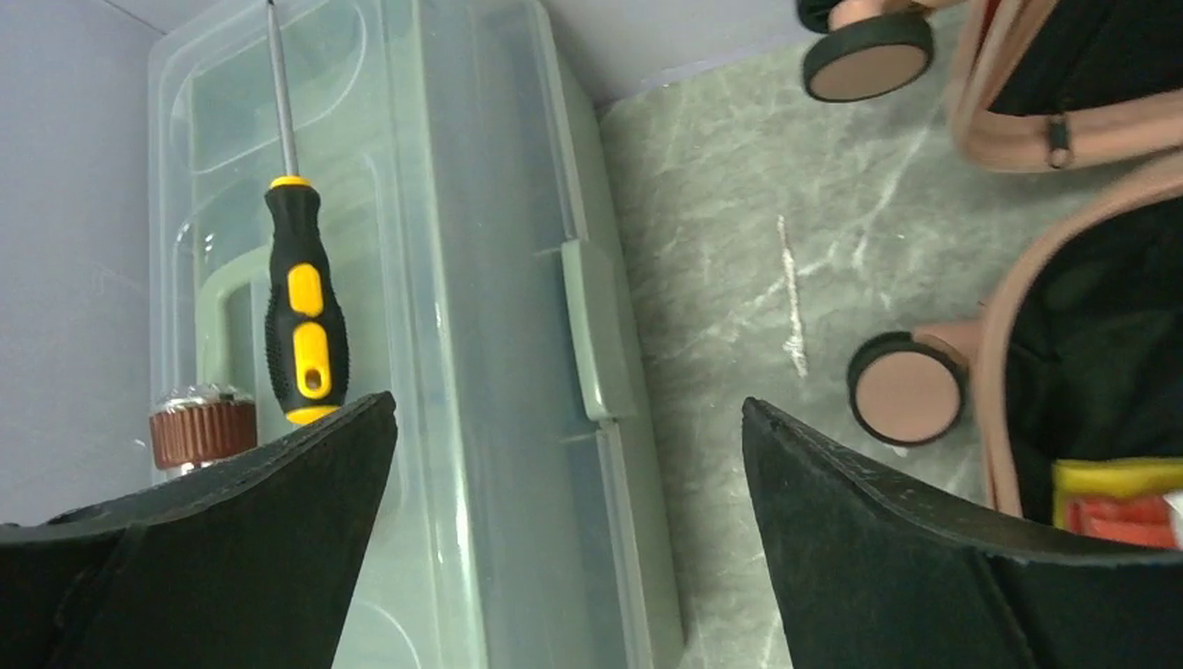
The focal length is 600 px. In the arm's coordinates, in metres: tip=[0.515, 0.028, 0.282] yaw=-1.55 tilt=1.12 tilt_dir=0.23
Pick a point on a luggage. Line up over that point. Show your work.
Luggage: at (1066, 84)
Going straight down, the gripper lands at: (742, 438)
Offset right in the image ≈ 0.152 m
Offset up in the image ≈ 0.133 m
Image right, in the arm's axes = (cos(yaw), sin(yaw)) = (cos(-1.55), sin(-1.55)) = (0.021, -1.000)
Image up, in the arm's axes = (-sin(yaw), cos(yaw)) = (1.000, 0.021)
Move = offset right · image right + offset up · image up = 0.152 · (0.021, -1.000) + 0.133 · (1.000, 0.021) = (0.136, -0.149) m
New position = tip + move = (0.515, 0.028) + (0.136, -0.149) = (0.651, -0.121) m
Length of the move = √(0.136² + (-0.149)²) = 0.202 m
Lined up to begin with (within 0.02 m)? 0.202 ≥ 0.02, so no
